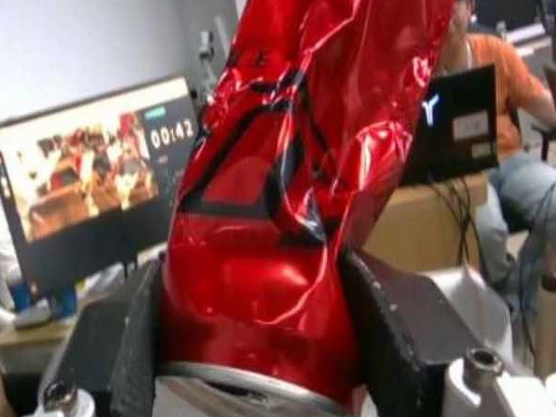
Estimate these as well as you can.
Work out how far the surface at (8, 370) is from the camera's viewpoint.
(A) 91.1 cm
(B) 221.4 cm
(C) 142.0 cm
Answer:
C
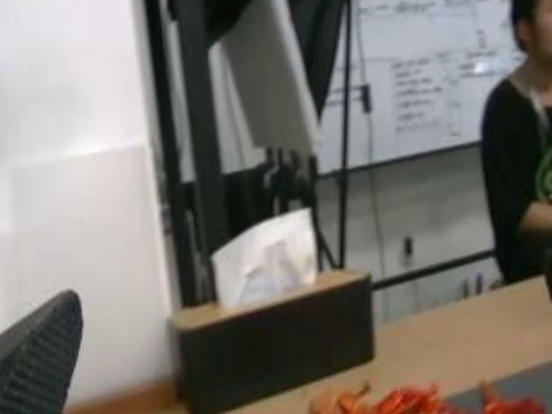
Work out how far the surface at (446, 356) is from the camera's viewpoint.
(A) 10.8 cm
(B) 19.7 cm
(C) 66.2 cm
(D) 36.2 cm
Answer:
C
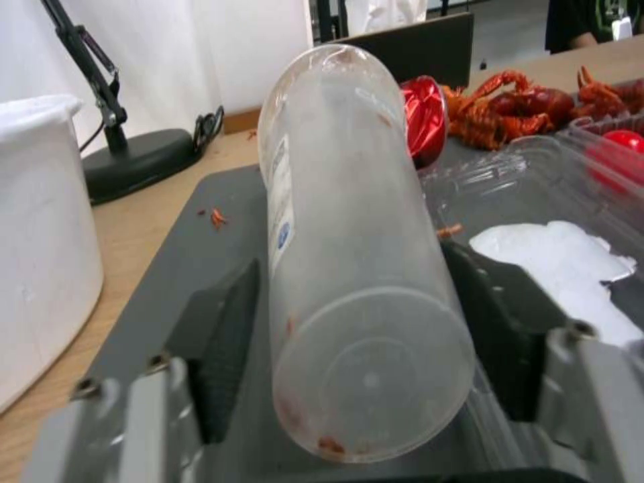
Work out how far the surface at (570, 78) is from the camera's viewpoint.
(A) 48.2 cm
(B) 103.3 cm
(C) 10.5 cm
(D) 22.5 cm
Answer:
A
